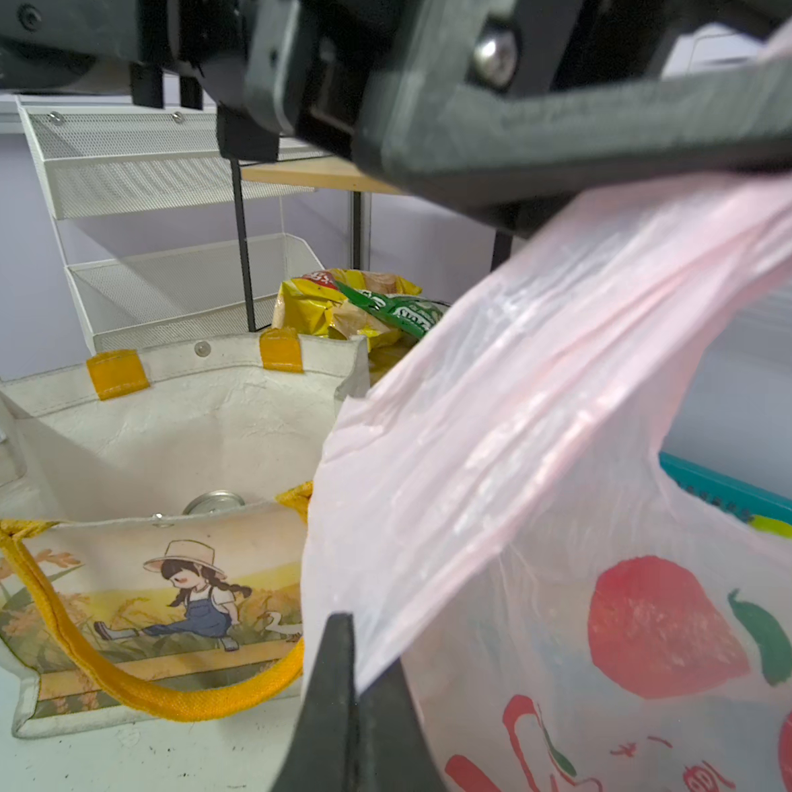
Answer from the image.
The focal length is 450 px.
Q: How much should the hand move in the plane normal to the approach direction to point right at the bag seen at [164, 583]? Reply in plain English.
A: In the gripper's own frame, pointing the fingers straight at the bag seen at [164, 583] calls for a shift of 12.4 cm left and 16.8 cm down.
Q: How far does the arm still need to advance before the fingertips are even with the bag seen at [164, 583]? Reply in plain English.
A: In the gripper's forward direction, the gap from the tips to the bag seen at [164, 583] measures 15.5 cm.
